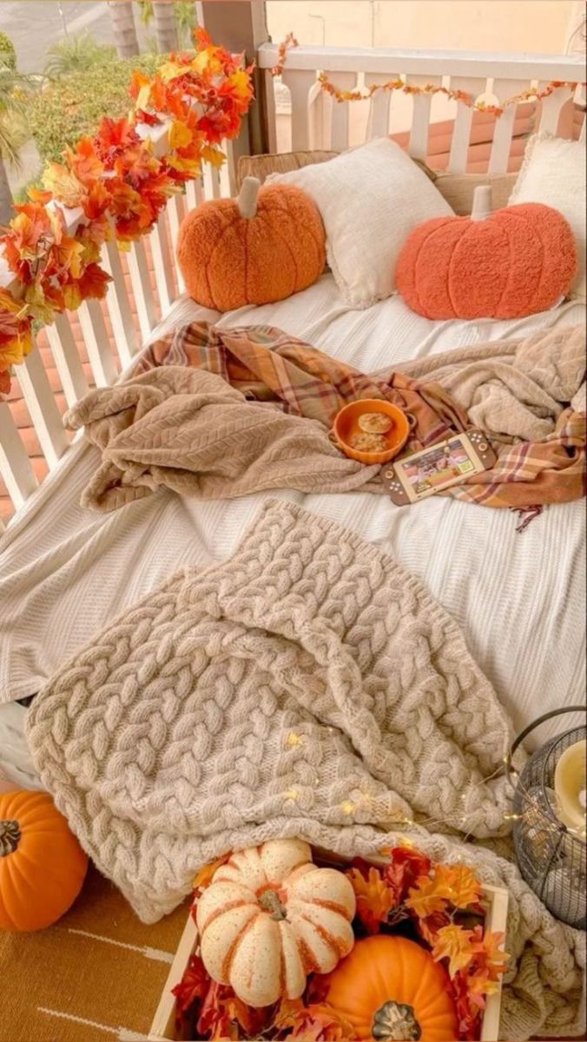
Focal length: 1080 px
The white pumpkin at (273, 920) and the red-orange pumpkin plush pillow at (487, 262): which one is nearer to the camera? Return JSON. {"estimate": "white pumpkin"}
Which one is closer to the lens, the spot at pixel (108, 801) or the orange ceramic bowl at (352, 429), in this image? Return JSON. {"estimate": "spot at pixel (108, 801)"}
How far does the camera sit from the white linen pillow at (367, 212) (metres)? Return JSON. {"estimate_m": 2.45}
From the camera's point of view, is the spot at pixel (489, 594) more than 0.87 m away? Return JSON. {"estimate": true}
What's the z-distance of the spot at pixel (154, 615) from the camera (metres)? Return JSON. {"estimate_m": 1.84}
